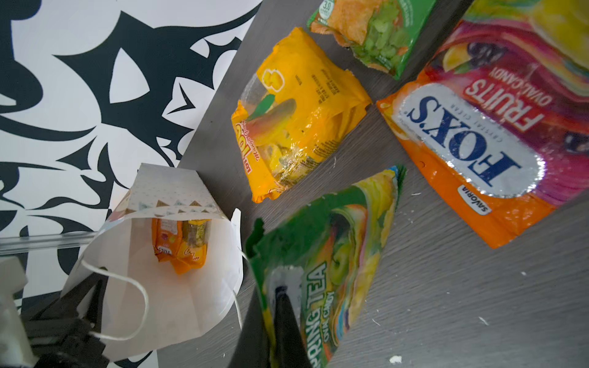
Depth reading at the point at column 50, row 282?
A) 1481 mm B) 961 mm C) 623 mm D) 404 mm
C
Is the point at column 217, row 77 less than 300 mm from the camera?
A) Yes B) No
B
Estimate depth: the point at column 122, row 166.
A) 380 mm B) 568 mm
B
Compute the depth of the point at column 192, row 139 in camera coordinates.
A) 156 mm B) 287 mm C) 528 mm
C
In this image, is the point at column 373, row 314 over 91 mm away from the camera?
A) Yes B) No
A
